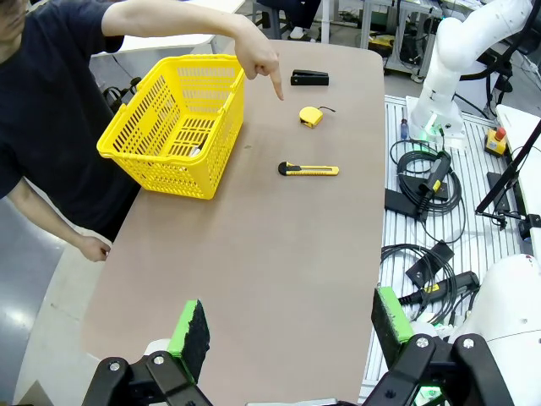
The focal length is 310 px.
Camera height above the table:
58.5 centimeters
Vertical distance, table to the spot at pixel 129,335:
0.0 centimeters
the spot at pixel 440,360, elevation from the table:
48.4 centimeters
